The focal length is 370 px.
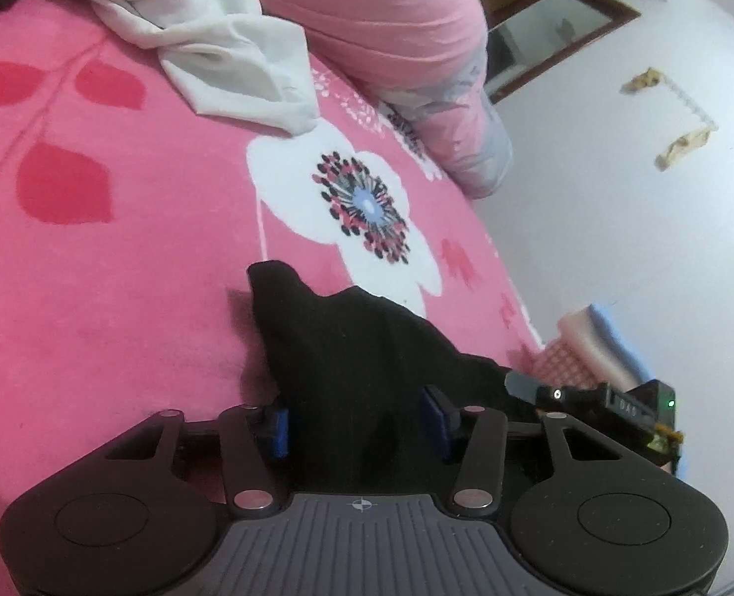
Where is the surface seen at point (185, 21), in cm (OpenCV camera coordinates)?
(-11.4, -17.6, 16.5)

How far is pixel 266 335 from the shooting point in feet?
0.43

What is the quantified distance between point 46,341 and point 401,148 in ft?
1.89

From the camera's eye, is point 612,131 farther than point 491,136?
Yes

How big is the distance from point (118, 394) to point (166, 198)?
0.09 meters

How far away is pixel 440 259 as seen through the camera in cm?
42.5

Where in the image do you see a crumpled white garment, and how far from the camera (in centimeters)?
[222,63], 19.7 centimeters

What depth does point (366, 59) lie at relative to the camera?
1.517 ft

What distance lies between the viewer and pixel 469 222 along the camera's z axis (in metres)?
0.73

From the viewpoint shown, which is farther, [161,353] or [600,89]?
[600,89]

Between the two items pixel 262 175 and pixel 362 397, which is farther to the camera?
pixel 262 175

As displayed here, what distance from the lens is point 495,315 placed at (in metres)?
0.51

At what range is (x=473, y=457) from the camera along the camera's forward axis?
75mm

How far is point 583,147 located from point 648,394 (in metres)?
1.59

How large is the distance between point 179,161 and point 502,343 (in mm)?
433

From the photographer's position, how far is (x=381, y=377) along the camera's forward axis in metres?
0.16

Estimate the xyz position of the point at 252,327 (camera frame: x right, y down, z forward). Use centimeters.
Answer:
(-4.7, 1.2, 14.9)

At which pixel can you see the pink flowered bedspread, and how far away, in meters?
(103, 287), 0.103 meters

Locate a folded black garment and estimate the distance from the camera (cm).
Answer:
[358,354], 16.4 cm

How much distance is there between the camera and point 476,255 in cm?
60.5
